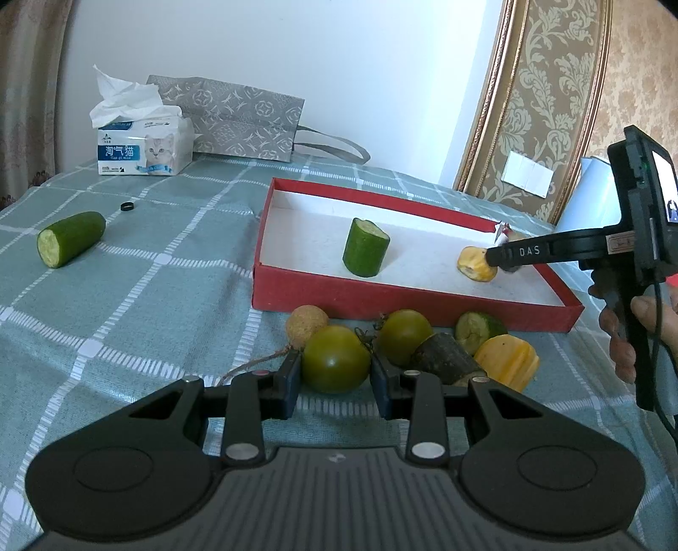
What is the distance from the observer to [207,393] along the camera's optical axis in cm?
9.1

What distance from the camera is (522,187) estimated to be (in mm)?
759

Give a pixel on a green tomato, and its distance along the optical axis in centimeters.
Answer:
[335,360], 13.8 centimeters

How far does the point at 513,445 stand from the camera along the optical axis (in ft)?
0.182

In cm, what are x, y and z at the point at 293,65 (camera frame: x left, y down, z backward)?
(10.9, -54.7, -65.8)

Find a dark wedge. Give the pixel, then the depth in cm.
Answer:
(445,358), 15.4 cm

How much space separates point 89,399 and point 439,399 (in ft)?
0.514

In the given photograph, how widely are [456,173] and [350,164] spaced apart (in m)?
0.312

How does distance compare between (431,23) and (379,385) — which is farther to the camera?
(431,23)

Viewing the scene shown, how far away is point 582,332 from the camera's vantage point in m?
0.278

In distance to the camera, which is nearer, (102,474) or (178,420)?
(102,474)

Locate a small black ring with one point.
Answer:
(127, 206)

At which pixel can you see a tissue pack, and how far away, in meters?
(142, 146), 0.338 meters

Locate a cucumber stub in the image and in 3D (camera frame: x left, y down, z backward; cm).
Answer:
(476, 328), at (-9.6, 3.1, -20.1)

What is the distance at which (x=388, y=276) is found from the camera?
274 millimetres

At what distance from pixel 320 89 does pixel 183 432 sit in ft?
2.705

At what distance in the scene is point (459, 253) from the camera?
0.357m

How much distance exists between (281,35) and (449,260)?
707 millimetres

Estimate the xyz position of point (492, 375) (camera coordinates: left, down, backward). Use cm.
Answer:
(-8.8, 5.3, -15.9)

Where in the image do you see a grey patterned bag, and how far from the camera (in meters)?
(237, 118), 0.464 meters

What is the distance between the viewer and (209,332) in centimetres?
17.6

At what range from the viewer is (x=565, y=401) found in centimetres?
18.4
